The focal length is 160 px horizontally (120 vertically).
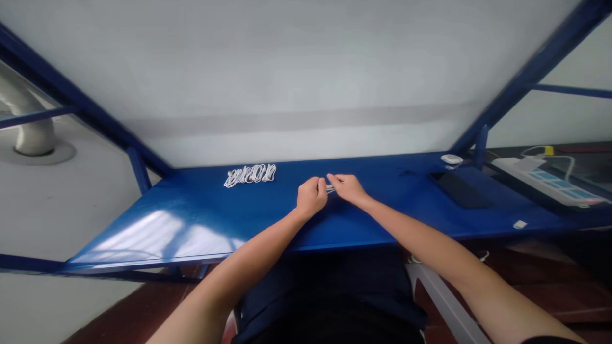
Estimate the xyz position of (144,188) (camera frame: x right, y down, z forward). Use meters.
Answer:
(-0.550, 0.075, 0.573)

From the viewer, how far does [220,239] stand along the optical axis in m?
0.807

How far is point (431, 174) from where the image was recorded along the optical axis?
51.4 centimetres

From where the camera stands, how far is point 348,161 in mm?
599

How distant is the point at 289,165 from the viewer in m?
0.594

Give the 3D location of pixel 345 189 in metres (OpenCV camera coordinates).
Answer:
(0.092, 0.054, 0.362)

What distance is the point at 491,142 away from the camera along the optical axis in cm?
82.9

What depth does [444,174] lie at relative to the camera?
0.508 metres

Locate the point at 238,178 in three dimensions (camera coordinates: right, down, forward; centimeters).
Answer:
(-22.7, 2.9, 54.5)

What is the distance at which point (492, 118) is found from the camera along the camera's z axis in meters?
0.497

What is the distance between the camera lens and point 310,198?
34.6cm

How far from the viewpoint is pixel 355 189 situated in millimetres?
363
